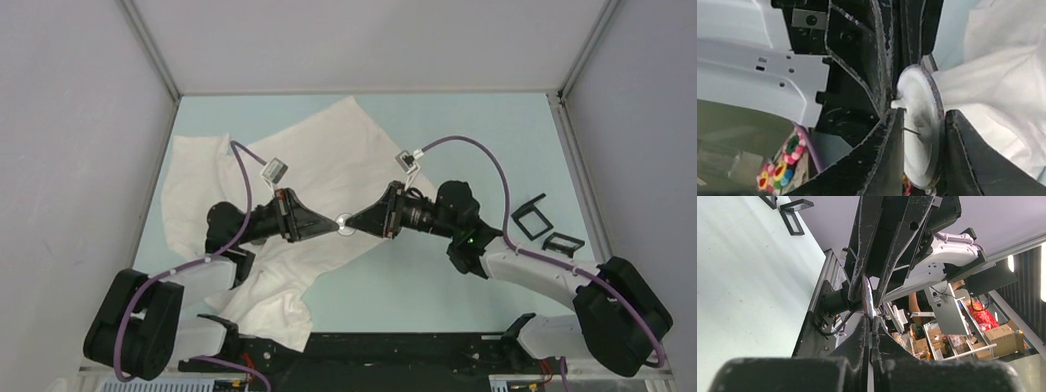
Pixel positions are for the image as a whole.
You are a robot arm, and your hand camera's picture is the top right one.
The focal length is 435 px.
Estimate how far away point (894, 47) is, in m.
0.181
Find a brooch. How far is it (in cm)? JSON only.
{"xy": [921, 121], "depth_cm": 14.7}
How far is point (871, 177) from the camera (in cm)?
8.7
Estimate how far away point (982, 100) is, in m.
0.468
